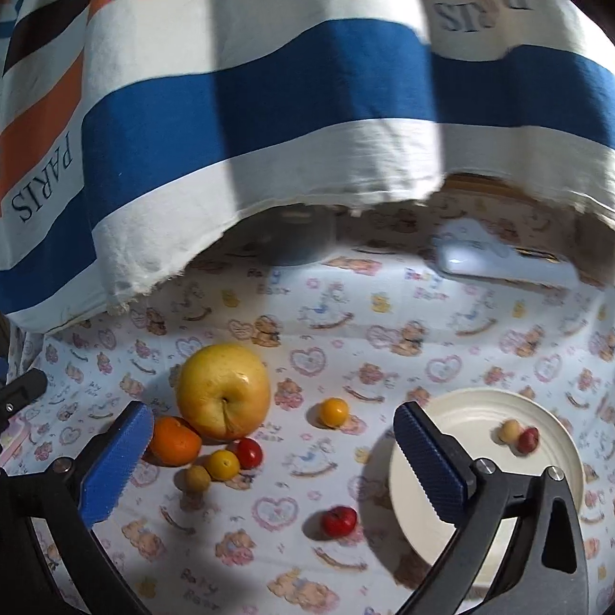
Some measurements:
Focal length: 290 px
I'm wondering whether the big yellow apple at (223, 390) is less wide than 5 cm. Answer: No
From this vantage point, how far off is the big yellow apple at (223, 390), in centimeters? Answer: 23.5 cm
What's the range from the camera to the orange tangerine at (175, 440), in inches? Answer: 8.9 in
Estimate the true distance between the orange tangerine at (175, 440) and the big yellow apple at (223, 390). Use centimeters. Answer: 6.3 cm
